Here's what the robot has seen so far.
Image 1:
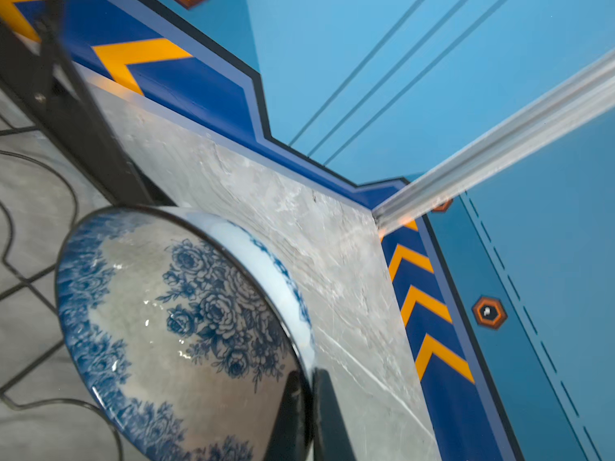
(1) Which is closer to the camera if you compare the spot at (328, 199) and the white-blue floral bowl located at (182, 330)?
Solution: the white-blue floral bowl located at (182, 330)
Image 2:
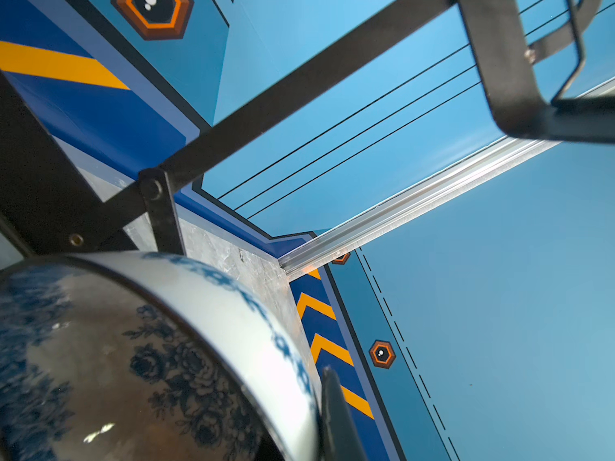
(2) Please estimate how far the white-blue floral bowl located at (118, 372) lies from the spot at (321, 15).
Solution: 26.1 centimeters
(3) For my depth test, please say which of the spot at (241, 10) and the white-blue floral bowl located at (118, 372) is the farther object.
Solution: the spot at (241, 10)
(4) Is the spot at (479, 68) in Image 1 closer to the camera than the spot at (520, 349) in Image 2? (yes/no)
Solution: yes
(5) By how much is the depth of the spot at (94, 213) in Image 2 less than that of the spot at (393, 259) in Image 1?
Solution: 44.3 centimeters
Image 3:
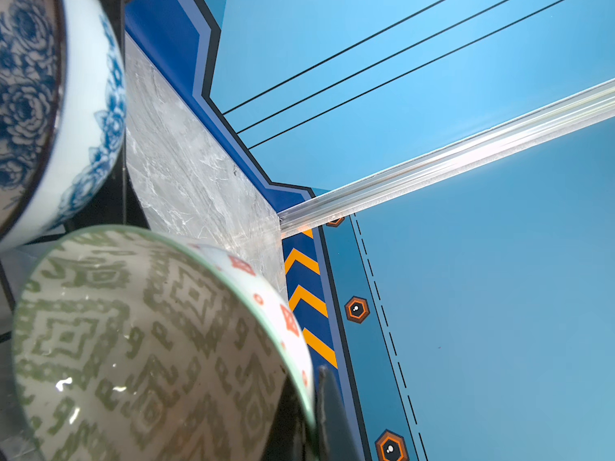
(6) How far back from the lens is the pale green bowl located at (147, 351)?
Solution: 12.8 centimeters
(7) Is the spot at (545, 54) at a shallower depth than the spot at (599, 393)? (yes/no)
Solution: no
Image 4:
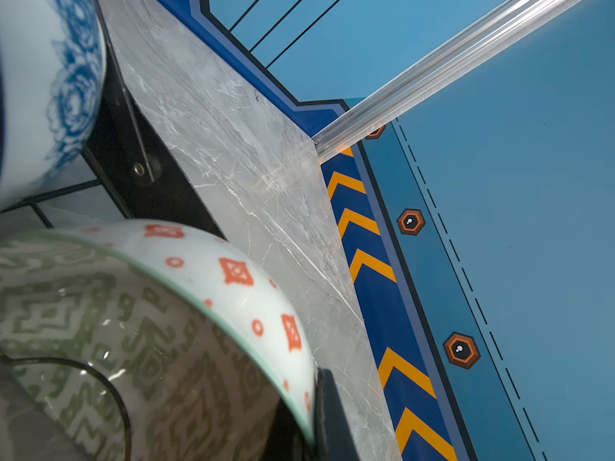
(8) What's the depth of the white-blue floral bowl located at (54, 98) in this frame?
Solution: 7.2 centimeters
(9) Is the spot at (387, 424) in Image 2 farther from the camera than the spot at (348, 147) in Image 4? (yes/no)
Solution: no
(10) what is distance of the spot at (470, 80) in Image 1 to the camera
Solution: 35.8 centimeters
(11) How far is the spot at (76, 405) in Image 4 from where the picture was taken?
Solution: 11.7 centimeters
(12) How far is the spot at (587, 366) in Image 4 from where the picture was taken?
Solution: 32.8 centimeters
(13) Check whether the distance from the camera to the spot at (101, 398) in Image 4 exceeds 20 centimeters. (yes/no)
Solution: no
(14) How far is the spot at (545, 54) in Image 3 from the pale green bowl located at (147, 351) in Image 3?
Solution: 61.5 centimeters
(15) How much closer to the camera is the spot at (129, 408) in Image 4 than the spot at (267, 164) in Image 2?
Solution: 21.9 centimeters
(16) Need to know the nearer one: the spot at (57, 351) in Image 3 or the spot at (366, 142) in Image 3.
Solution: the spot at (57, 351) in Image 3
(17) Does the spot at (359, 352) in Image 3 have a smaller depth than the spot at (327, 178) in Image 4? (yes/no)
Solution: yes
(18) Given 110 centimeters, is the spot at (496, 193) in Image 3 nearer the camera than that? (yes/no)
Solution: yes
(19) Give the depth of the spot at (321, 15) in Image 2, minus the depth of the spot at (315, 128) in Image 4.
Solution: -34.3 centimeters
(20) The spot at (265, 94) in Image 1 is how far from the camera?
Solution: 33.5 centimeters
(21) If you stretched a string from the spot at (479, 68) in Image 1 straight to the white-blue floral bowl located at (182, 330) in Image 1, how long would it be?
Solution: 42.3 centimeters
